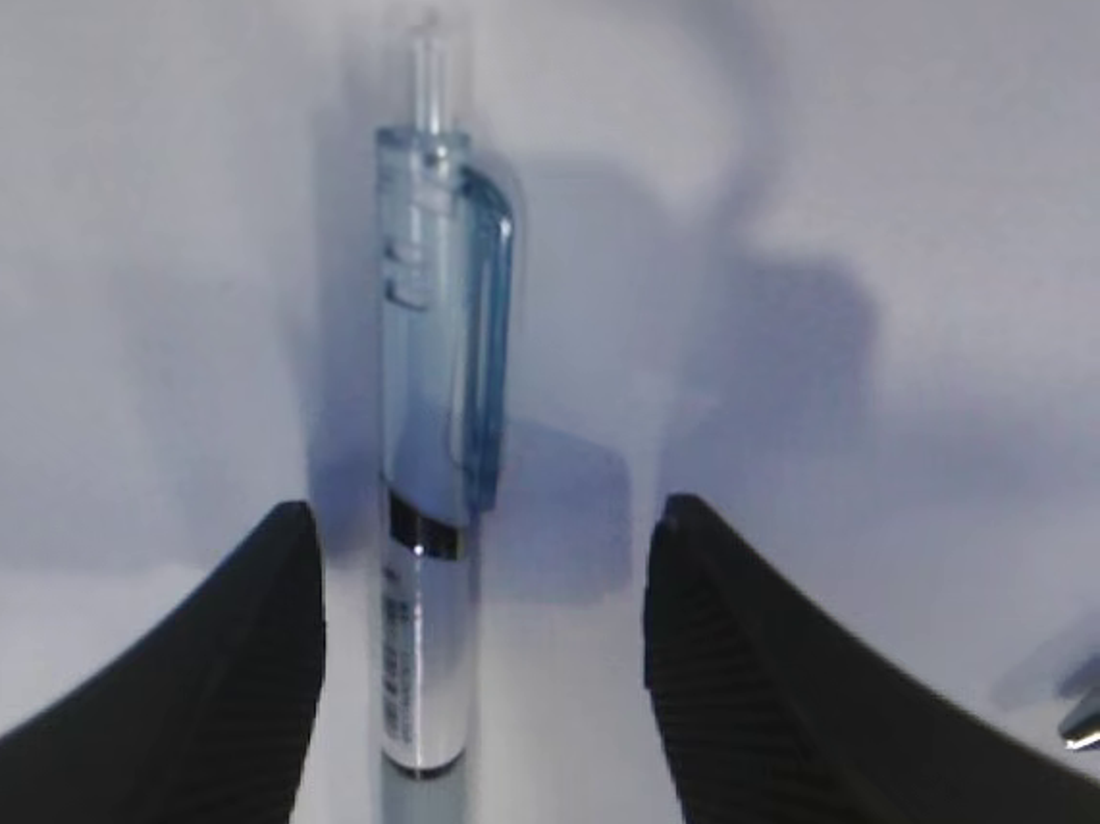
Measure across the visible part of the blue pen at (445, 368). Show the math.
Actual span ≈ 9.6 cm
Opposite edges: (443, 33), (449, 769)
Span in the image = √((449 − 443)² + (769 − 33)²) = 736 px
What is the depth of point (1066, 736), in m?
0.129
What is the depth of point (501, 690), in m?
0.137
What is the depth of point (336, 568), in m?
0.131
